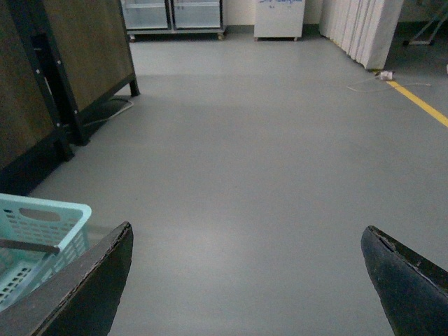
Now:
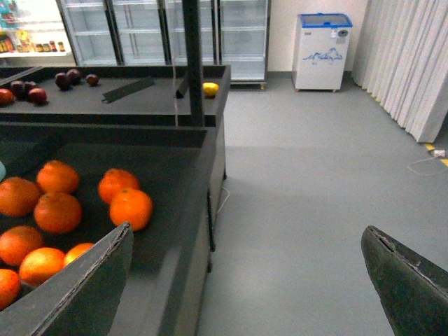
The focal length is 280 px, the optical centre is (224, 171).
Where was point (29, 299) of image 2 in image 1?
on the gripper
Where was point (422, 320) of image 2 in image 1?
on the gripper
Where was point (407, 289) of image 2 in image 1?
on the gripper
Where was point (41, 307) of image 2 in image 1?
on the gripper
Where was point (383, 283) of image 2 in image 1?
on the gripper
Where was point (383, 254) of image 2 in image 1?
on the gripper
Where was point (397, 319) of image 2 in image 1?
on the gripper
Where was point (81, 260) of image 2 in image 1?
on the gripper
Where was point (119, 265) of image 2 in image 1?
on the gripper
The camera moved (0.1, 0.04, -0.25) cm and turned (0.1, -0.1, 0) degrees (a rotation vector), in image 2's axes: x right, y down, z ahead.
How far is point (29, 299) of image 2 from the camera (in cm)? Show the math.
In image 1: it moves with the camera, so can't triangulate
Depth by eye ≈ 6.4 cm
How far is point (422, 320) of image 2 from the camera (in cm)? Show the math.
In image 1: it moves with the camera, so can't triangulate
Depth by eye ≈ 7.3 cm
